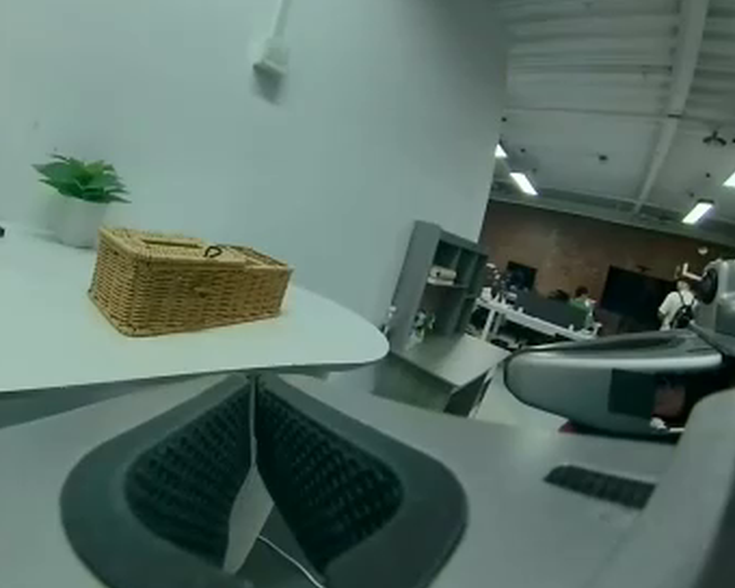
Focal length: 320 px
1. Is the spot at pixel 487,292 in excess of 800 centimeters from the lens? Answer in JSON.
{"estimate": false}
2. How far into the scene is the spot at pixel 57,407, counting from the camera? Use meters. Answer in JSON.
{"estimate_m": 0.204}
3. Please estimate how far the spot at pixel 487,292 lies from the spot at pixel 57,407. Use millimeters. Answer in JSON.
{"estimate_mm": 4273}
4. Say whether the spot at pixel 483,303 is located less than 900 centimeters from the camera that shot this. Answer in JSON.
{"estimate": true}
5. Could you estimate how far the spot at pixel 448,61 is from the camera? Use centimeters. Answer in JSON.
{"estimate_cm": 154.3}
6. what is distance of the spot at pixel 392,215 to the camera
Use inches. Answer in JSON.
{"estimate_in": 59.2}
